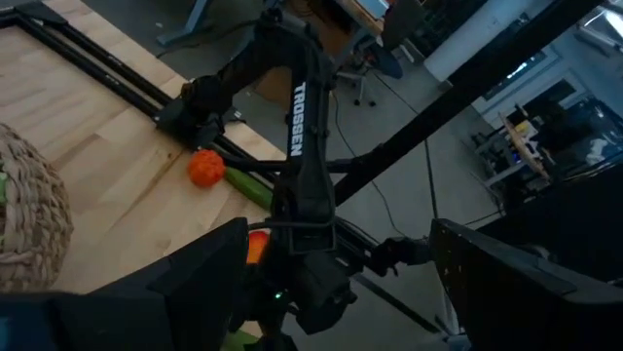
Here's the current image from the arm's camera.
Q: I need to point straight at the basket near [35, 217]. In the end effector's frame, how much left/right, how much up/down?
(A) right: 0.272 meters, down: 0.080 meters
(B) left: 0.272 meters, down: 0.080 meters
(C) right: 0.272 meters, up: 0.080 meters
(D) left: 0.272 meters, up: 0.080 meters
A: (B) left: 0.272 meters, down: 0.080 meters
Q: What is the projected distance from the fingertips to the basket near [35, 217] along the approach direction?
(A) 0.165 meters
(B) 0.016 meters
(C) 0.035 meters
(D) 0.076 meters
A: (A) 0.165 meters
